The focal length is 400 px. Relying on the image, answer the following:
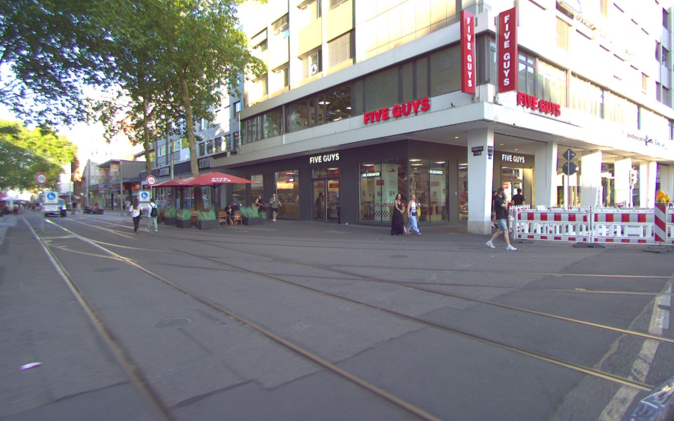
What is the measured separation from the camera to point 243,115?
2930 cm

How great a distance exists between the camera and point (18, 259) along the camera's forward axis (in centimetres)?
1058

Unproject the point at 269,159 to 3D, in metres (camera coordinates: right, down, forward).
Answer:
(-4.71, -3.42, 27.93)

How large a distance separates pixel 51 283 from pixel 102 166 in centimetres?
8281

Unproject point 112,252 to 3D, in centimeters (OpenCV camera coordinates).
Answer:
(-672, 120, 1197)

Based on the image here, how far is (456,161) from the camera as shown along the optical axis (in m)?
20.5

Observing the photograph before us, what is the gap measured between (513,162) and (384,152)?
9659 mm

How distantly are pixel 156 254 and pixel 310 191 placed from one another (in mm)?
13665

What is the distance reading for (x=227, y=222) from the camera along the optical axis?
2361 cm

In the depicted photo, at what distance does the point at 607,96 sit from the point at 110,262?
83.1 feet

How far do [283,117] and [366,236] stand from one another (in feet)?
41.7

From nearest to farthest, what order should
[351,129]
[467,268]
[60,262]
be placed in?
[467,268] → [60,262] → [351,129]

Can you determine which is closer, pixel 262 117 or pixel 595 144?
pixel 595 144

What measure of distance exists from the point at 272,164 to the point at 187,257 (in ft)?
58.3

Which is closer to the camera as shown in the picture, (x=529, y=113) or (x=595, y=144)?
(x=529, y=113)

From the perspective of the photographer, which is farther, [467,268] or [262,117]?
[262,117]

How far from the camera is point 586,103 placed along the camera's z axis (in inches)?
810

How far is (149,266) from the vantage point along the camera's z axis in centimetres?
935

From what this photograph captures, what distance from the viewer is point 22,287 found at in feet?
23.5

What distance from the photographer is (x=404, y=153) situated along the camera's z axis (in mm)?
18446

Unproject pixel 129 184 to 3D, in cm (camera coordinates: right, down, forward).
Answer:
(-3321, -402, 6358)

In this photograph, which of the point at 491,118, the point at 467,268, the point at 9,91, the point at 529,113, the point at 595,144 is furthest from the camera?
the point at 9,91

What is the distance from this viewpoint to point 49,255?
11.7 m
